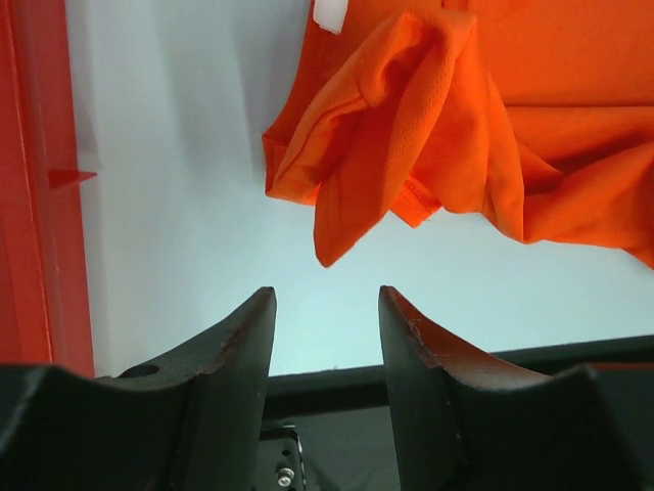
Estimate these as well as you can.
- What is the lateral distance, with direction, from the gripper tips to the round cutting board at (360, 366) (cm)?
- No round cutting board in view, so I can't say.
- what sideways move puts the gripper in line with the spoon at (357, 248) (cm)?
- I don't see a spoon.
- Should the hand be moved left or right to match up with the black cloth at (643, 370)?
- I don't see the black cloth anywhere in the frame.
